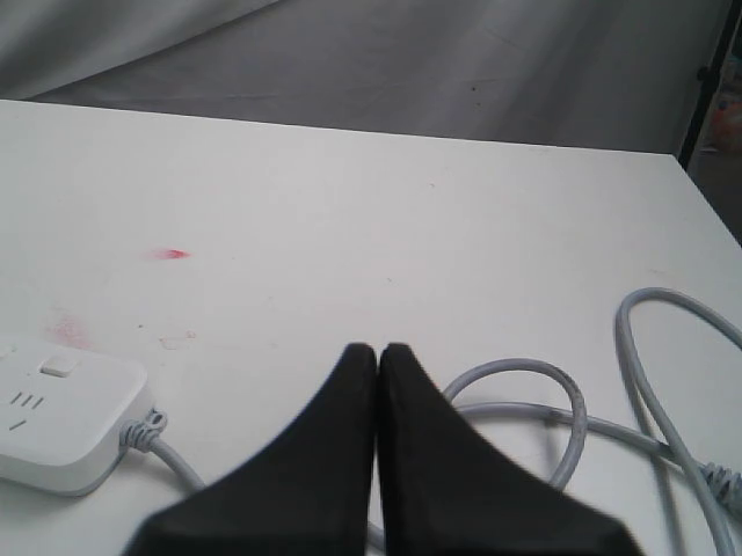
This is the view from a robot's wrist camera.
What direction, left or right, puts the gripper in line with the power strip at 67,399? left
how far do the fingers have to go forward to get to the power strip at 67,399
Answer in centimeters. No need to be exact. 15 centimeters
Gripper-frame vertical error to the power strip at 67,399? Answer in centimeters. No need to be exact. 10 centimeters down
